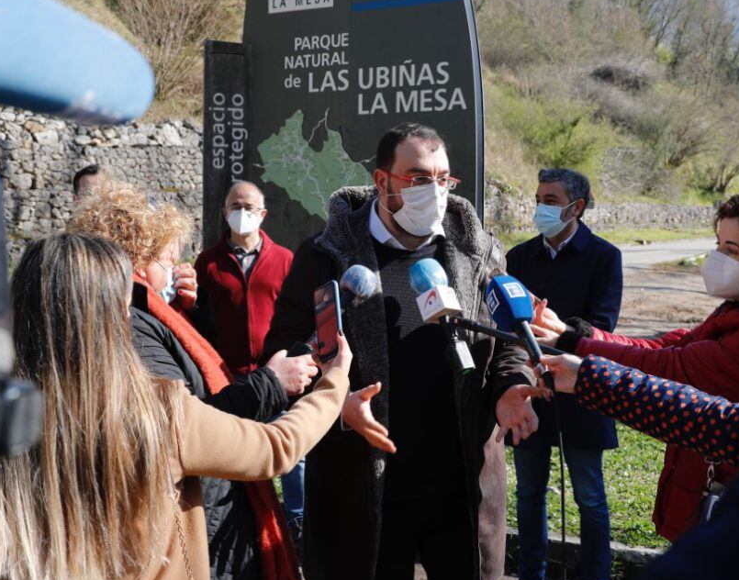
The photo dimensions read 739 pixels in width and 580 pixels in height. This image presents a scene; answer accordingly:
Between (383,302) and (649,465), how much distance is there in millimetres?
4185

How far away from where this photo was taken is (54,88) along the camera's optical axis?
26.1 inches

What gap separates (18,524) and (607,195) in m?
41.5

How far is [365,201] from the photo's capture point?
304cm

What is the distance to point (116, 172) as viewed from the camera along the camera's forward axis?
1575 centimetres

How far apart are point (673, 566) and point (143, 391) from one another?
1244 millimetres

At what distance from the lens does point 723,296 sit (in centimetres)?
275

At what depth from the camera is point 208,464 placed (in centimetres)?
181

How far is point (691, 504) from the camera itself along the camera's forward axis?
9.18ft

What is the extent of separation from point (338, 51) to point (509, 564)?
287 centimetres

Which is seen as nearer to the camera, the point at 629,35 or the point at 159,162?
the point at 159,162

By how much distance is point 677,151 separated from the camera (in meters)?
45.6

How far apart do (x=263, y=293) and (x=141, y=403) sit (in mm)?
3211

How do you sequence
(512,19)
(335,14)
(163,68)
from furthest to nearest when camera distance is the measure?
(512,19) > (163,68) > (335,14)

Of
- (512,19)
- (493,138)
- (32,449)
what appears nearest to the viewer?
(32,449)

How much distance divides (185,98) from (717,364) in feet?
68.2

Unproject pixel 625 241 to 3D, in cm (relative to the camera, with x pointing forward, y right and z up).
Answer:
(3073, 926, 174)

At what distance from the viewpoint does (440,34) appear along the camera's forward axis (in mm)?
4076

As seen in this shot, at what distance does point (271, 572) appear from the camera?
232 cm

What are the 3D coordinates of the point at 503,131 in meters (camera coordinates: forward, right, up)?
(39.80, 6.31, 7.48)

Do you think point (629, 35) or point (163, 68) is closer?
point (163, 68)

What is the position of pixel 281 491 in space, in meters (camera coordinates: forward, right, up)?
(5.27, -0.56, -1.28)

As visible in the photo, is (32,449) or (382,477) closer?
(32,449)
